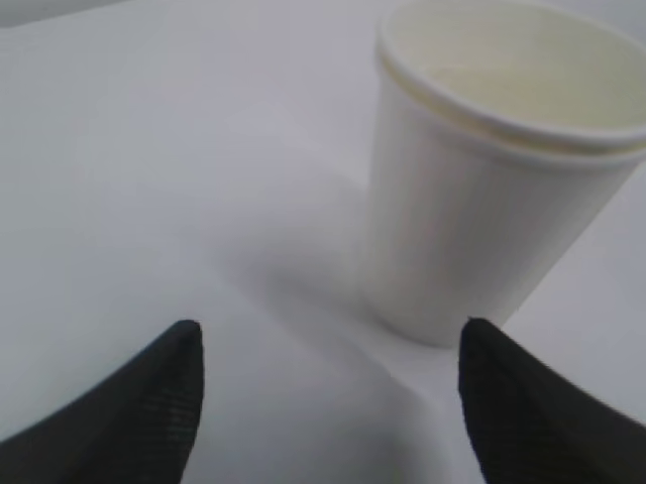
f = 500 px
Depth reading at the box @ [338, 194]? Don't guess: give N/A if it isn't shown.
N/A
